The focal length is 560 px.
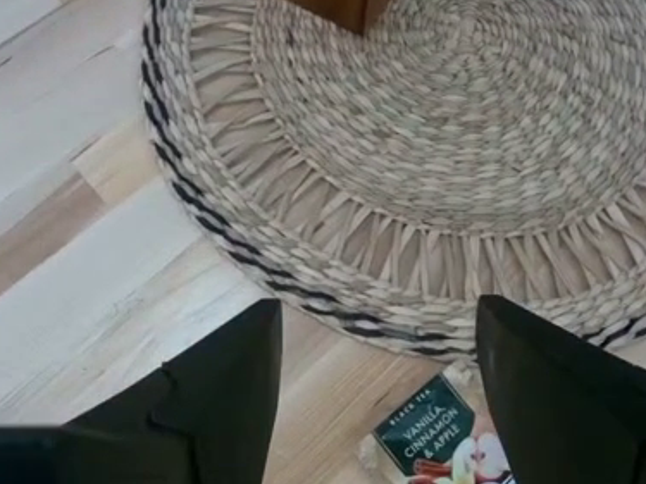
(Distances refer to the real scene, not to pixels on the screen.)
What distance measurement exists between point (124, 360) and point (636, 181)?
0.28 metres

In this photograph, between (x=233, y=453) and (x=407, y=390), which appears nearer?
(x=233, y=453)

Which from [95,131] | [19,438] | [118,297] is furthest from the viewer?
[95,131]

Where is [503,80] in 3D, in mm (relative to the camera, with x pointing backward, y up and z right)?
(-313, 92, 103)

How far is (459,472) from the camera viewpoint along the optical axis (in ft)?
0.82

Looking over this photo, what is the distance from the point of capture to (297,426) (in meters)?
0.26

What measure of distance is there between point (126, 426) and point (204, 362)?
1.7cm

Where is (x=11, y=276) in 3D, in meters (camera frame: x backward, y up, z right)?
(-0.283, -0.017, -0.157)

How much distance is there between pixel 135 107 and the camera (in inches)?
12.31

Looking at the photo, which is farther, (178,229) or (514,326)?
(178,229)

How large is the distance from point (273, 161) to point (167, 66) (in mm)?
85

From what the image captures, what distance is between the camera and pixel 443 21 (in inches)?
12.81

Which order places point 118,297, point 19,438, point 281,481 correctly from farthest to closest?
1. point 118,297
2. point 281,481
3. point 19,438

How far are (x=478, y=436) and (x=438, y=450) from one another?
0.02 m

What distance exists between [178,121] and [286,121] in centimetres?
5.9

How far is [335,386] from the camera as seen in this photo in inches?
10.49

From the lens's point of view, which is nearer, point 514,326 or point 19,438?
point 19,438

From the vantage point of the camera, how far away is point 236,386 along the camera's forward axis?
7.4 cm

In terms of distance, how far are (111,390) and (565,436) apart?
0.24 m

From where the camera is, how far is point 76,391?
26.5 centimetres

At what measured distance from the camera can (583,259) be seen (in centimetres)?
28.0

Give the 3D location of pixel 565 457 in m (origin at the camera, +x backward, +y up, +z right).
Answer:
(-0.074, -0.029, 0.032)

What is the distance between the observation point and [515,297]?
0.28 meters
